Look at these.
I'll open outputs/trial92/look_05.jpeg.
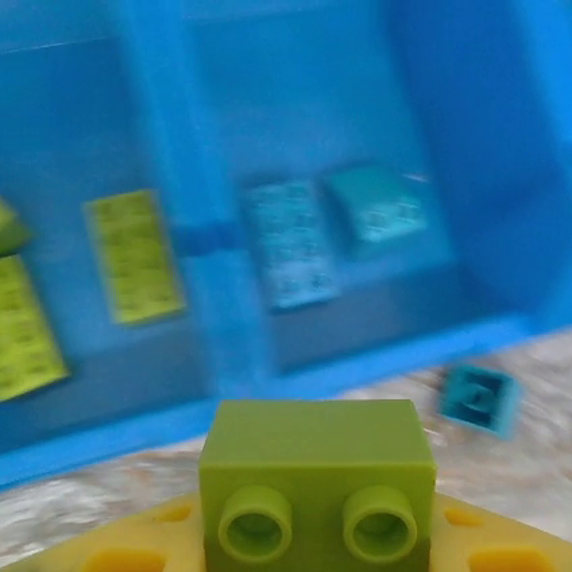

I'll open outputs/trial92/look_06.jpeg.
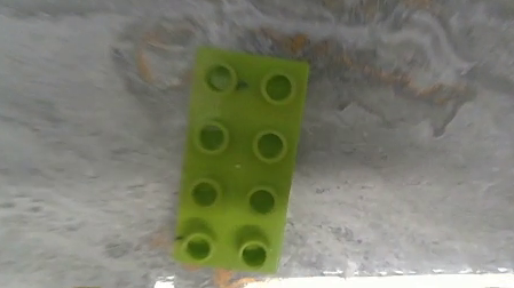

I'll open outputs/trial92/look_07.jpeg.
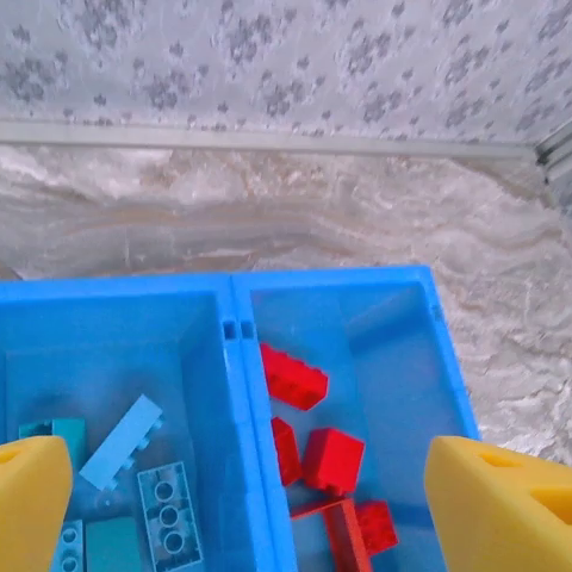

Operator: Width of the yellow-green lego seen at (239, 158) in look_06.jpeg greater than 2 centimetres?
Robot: yep
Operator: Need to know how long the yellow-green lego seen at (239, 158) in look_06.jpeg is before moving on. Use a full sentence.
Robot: Tip to tip, the yellow-green lego seen at (239, 158) in look_06.jpeg measures about 6.1 centimetres.
